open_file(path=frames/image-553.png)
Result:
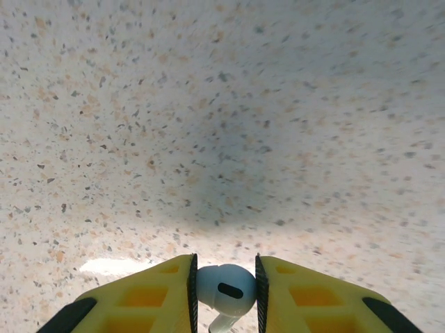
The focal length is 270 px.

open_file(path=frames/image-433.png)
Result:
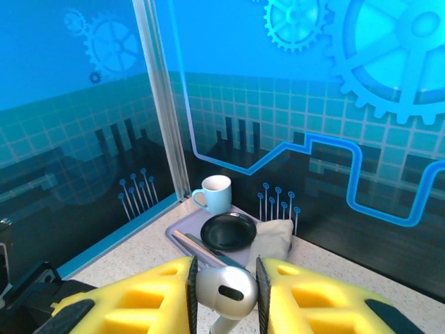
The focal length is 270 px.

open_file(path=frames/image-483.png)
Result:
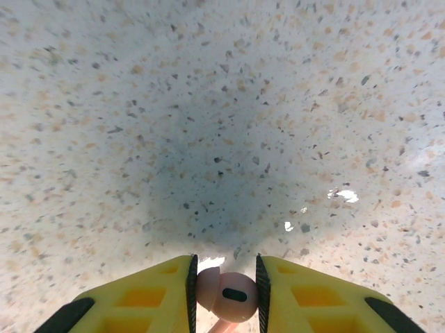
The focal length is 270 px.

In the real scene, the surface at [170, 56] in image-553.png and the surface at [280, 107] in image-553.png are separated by 5.4 centimeters, point to point.
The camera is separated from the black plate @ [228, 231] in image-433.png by 74.4 centimeters.
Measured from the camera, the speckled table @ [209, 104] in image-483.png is 9.6 centimeters away.
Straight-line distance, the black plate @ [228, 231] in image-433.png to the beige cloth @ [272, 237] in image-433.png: 12.8 centimeters.
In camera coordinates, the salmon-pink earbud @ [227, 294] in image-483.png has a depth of 8.5 centimeters.
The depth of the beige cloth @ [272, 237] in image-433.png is 67.7 centimeters.
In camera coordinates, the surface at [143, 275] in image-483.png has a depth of 7.5 centimeters.
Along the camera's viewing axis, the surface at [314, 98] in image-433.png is 53.2 centimeters out.
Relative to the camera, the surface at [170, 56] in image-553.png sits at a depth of 12.1 centimeters.
